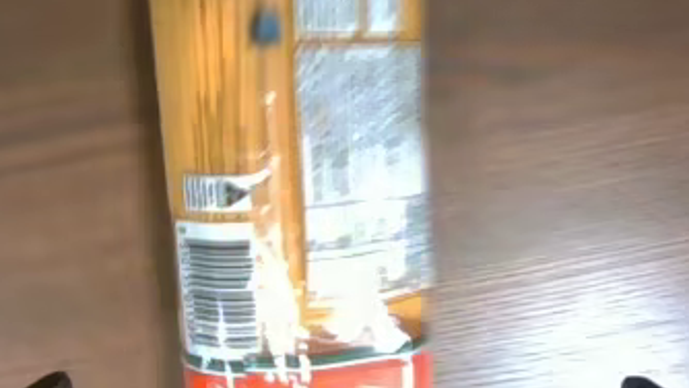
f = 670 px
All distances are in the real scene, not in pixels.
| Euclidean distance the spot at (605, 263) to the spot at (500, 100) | 0.074 metres |
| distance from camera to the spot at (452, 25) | 0.229 metres |
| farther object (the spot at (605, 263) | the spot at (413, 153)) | the spot at (605, 263) |
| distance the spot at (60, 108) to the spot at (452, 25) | 0.136 metres |
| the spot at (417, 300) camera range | 0.223 metres |
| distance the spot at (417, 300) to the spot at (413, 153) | 0.049 metres |
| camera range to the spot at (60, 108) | 0.225 metres |
